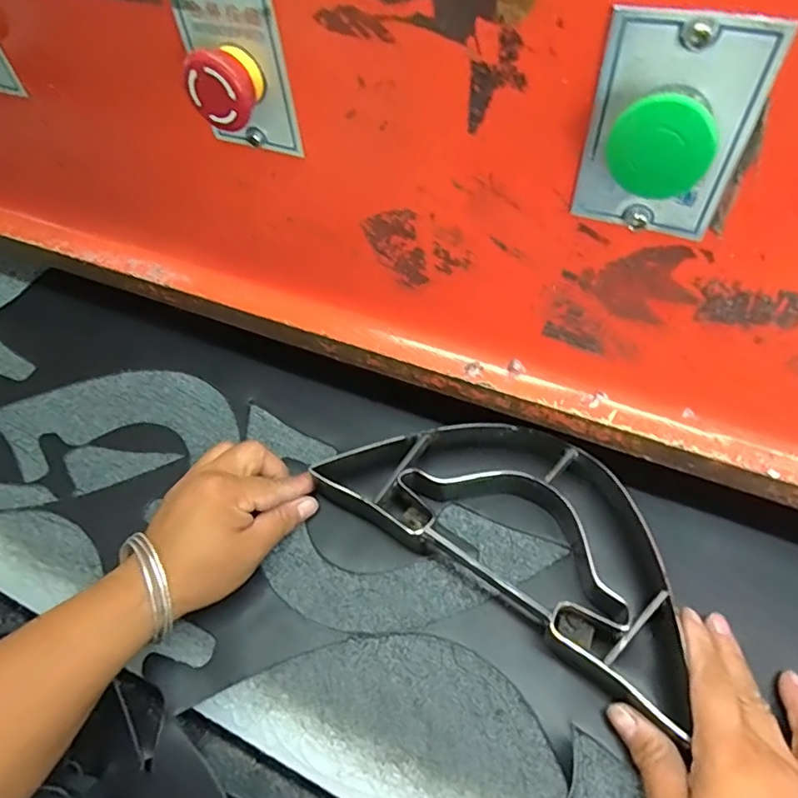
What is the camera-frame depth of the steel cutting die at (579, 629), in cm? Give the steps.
Edges: (311, 468), (690, 733)
Actual size across the view: about 30.7 cm
Size in pixels = sqrt((690 - 311)^2 + (733 - 468)^2) = 462 px
Focal length: about 570 px
Depth = focal length * actual size / size in pixels = 570 * 30.7 / 462 = 37.9 cm
